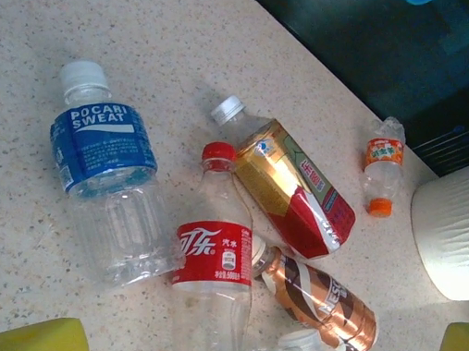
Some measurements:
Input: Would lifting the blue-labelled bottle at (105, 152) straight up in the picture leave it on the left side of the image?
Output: yes
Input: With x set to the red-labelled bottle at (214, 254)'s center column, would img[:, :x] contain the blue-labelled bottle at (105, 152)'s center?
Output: yes
